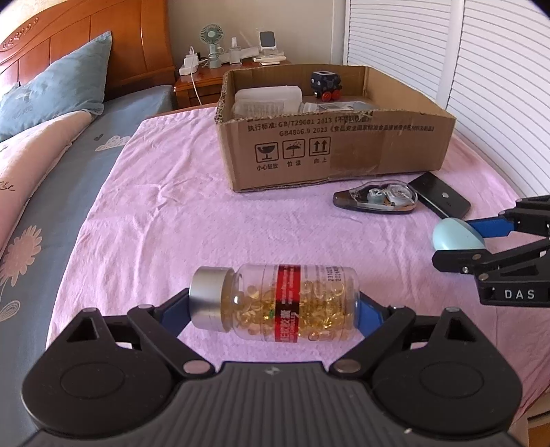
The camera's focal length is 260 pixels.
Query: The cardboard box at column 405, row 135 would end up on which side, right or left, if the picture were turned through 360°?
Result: right
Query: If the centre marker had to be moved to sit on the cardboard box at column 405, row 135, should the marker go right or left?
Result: right
